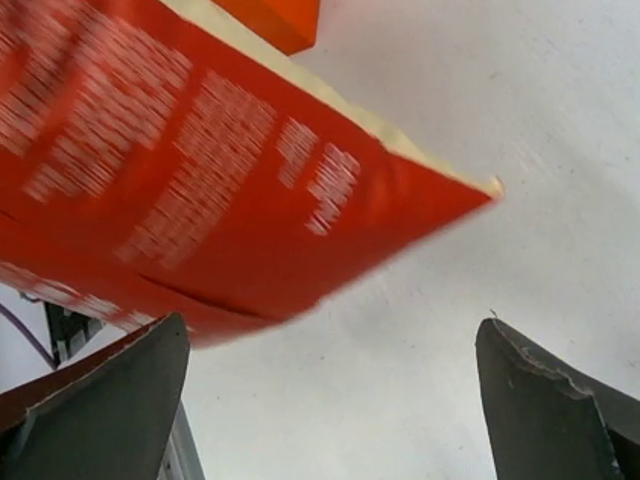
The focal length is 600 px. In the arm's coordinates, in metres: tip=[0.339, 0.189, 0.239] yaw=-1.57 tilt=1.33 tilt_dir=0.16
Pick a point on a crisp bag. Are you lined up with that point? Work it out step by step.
Crisp bag: pixel (87, 138)
Going straight down, the gripper lands at: (559, 433)
Offset right in the picture ≈ -0.059 m
Offset up in the picture ≈ 0.055 m
Picture right, in the arm's axes = (cos(yaw), sin(yaw)) = (cos(-1.57), sin(-1.57)) = (0.001, -1.000)
Picture up, in the arm's axes = (-sin(yaw), cos(yaw)) = (1.000, 0.001)
Move = offset right * picture right + offset up * picture up = -0.059 * (0.001, -1.000) + 0.055 * (1.000, 0.001) = (0.055, 0.059) m
New position = tip + move = (0.339, 0.189) + (0.055, 0.059) = (0.394, 0.248) m
Distance to move = sqrt(0.055^2 + 0.059^2) = 0.081 m
Lined up (within 0.02 m)? 0.081 >= 0.02, so no
